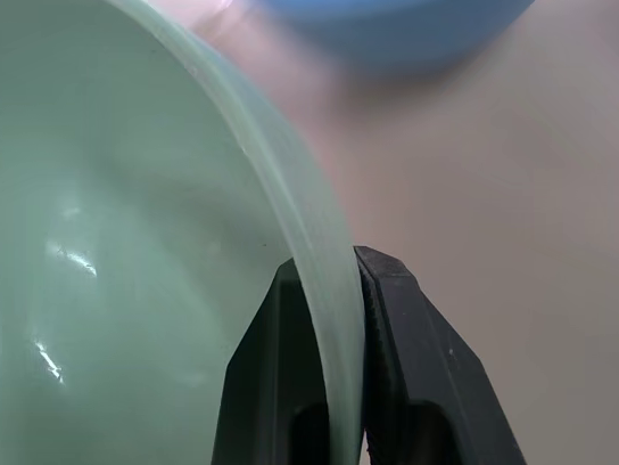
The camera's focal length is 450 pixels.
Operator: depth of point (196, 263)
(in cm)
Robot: 12.7 cm
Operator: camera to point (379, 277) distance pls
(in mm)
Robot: 73 mm
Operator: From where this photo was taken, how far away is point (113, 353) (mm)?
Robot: 139 mm
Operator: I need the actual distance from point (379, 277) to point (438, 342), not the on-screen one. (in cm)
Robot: 1.4 cm
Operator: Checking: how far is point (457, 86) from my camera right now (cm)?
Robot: 16.9 cm
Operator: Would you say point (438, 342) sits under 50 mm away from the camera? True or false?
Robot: false
